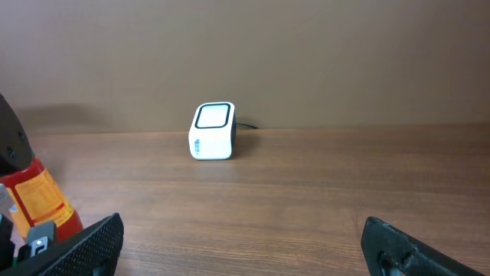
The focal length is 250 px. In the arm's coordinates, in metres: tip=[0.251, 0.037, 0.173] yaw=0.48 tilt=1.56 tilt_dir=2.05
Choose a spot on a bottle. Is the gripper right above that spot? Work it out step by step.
Bottle: at (38, 200)
Spot straight below the gripper: below the image
Offset right in the image ≈ -0.255 m
Offset up in the image ≈ 0.161 m
Image right, in the arm's axes = (cos(yaw), sin(yaw)) = (cos(0.48), sin(0.48)) = (0.887, 0.462)
Image up, in the arm's axes = (-sin(yaw), cos(yaw)) = (-0.462, 0.887)
Move = offset right × image right + offset up × image up = -0.255 × (0.887, 0.462) + 0.161 × (-0.462, 0.887) = (-0.301, 0.025) m
Target = tip + move = (0.251, 0.037) + (-0.301, 0.025) = (-0.050, 0.062) m
Distance to move = √((-0.301)² + 0.025²) = 0.302 m
Lined up (within 0.02 m)? 0.302 ≥ 0.02, so no
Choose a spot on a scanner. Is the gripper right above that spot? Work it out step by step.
Scanner: at (212, 131)
Spot straight below the gripper: below the image
Offset right in the image ≈ -0.077 m
Offset up in the image ≈ 0.393 m
Image right, in the arm's axes = (cos(yaw), sin(yaw)) = (cos(0.48), sin(0.48)) = (0.887, 0.462)
Image up, in the arm's axes = (-sin(yaw), cos(yaw)) = (-0.462, 0.887)
Move = offset right × image right + offset up × image up = -0.077 × (0.887, 0.462) + 0.393 × (-0.462, 0.887) = (-0.250, 0.313) m
Target = tip + move = (0.251, 0.037) + (-0.250, 0.313) = (0.001, 0.350) m
Distance to move = √((-0.250)² + 0.313²) = 0.401 m
Lined up (within 0.02 m)? 0.401 ≥ 0.02, so no
